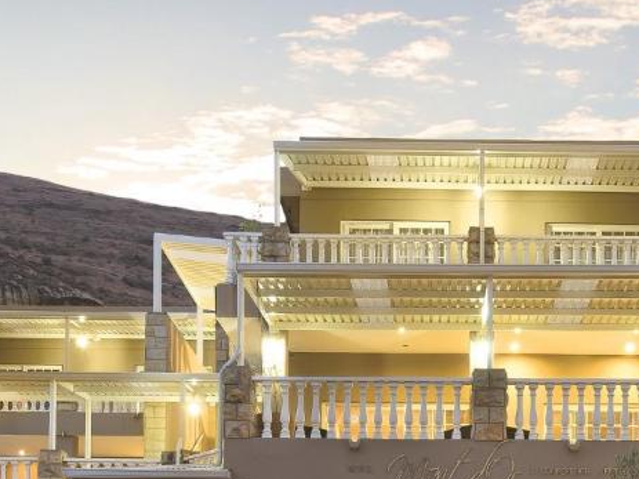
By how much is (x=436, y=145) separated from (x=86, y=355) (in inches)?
839

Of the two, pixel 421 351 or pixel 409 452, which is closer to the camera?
pixel 409 452

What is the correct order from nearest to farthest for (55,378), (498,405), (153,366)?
(498,405) < (55,378) < (153,366)

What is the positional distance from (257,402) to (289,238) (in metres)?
4.09

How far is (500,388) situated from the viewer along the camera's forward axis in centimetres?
2473

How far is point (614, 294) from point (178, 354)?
20.9 m

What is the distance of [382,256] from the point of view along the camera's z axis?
28.7m

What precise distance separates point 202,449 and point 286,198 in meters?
7.68

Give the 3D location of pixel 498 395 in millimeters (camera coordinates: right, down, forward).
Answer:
(2541, 2209, 24738)

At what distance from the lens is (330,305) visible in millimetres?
30149

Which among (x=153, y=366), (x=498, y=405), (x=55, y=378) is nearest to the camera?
(x=498, y=405)

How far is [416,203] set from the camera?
32541 millimetres

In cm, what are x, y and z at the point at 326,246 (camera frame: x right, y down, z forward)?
(12, 11, 2887)

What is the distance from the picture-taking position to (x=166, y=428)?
42315 millimetres

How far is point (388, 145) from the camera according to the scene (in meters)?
30.6

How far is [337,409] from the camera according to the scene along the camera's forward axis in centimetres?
2522

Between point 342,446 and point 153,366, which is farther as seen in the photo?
point 153,366

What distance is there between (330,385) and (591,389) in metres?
4.43

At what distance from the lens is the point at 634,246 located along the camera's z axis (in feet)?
94.2

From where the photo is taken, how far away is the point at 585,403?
84.2ft

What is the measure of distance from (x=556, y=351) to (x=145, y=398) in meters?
11.1

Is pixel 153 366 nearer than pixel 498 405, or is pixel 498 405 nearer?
pixel 498 405

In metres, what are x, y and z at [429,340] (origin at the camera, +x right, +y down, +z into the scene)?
(2.01, 1.83, 31.87)
